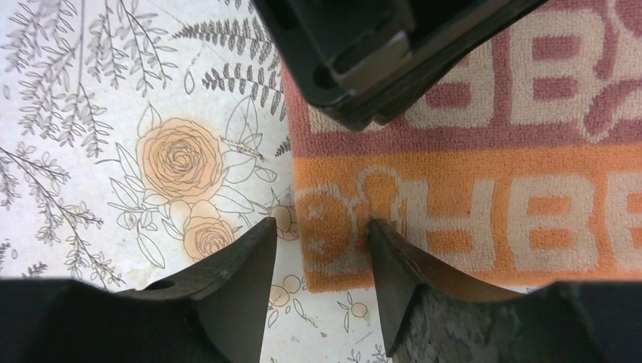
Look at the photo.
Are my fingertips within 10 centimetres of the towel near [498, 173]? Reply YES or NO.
YES.
